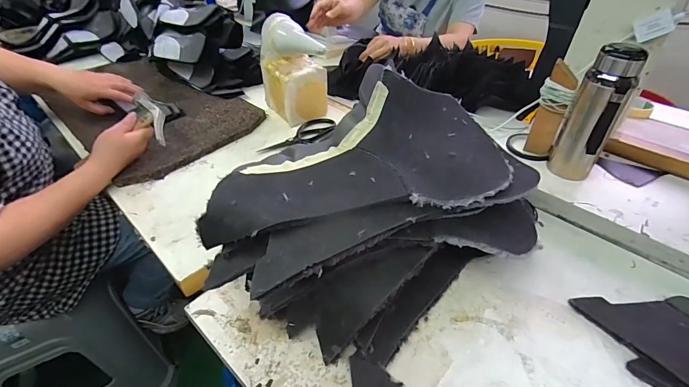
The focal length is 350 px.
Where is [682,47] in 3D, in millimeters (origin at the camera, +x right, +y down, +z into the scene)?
(725, -313, 743)

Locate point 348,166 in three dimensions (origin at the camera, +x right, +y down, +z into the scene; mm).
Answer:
(6, -34, 452)

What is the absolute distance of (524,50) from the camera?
1.006m

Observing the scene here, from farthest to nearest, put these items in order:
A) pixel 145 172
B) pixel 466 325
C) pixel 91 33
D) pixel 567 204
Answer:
pixel 91 33 > pixel 145 172 > pixel 567 204 > pixel 466 325

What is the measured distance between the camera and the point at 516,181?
446 millimetres

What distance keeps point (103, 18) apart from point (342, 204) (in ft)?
4.078

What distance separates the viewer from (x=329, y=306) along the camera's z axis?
435 mm

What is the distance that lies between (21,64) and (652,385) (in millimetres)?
1153

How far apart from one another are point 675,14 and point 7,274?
4.211ft

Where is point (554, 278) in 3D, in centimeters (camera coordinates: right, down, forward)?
(31.2, 12.7, 51.9)

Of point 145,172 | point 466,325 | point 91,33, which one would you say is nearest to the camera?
point 466,325

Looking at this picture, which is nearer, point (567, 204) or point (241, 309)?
point (241, 309)

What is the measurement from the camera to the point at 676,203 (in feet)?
1.885

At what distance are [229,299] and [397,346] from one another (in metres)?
0.246

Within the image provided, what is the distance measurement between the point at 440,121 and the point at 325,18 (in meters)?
0.609

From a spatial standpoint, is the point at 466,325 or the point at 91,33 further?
the point at 91,33

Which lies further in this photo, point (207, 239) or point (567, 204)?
point (567, 204)

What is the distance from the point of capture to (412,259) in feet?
1.503

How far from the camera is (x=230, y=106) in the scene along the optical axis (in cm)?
84.4

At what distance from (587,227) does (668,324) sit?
0.175 metres

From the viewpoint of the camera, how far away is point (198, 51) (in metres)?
0.859

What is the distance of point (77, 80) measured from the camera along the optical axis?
0.756 metres

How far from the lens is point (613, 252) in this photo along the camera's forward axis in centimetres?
55.3
